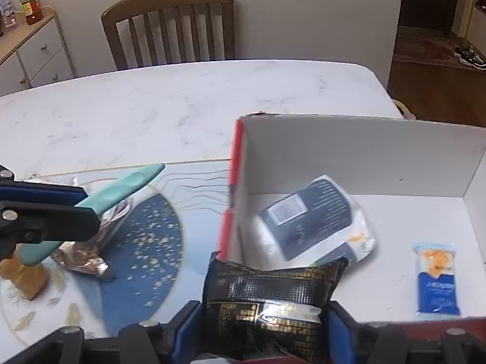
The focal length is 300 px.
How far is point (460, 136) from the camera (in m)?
0.270
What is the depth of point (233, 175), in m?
0.254
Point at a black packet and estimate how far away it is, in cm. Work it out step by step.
Pixel: (258, 314)
Edges: (203, 306), (324, 320)
Size in pixels = sqrt((324 - 203)^2 + (320 - 306)^2) = 122 px
Actual size: about 5.1 cm
Depth = focal length * actual size / size in pixels = 300 * 5.1 / 122 = 12.5 cm
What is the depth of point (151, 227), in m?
0.339
